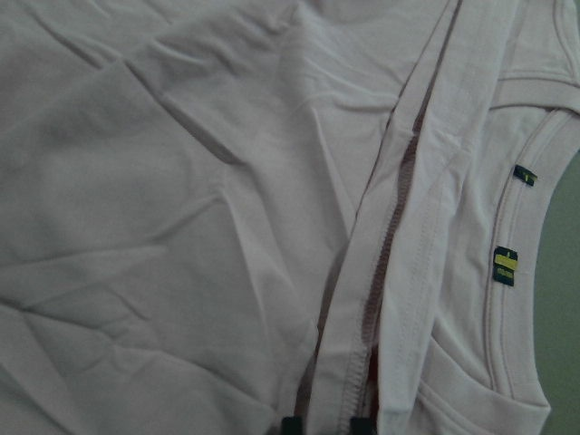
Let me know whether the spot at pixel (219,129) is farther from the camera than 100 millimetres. yes
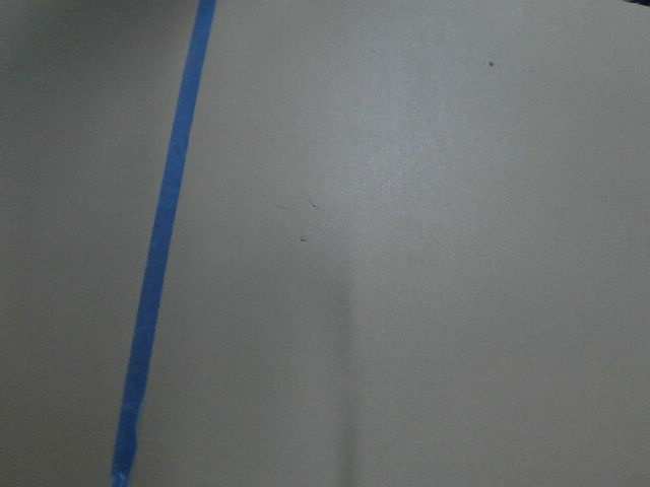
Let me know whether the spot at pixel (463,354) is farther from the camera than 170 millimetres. yes
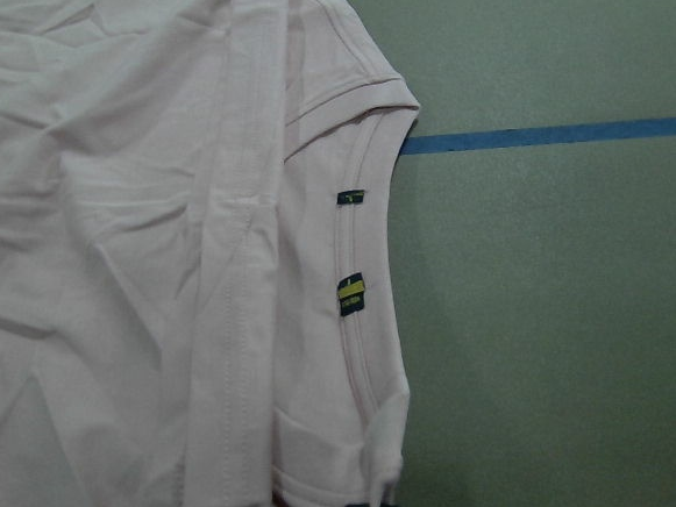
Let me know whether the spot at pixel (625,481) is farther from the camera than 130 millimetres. yes
